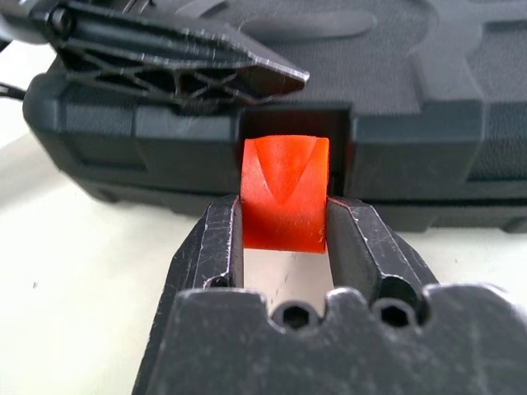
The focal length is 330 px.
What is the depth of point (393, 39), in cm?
13.1
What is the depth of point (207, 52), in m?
0.095
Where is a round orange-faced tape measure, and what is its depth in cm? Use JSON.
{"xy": [284, 169], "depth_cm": 10.1}
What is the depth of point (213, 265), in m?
0.065
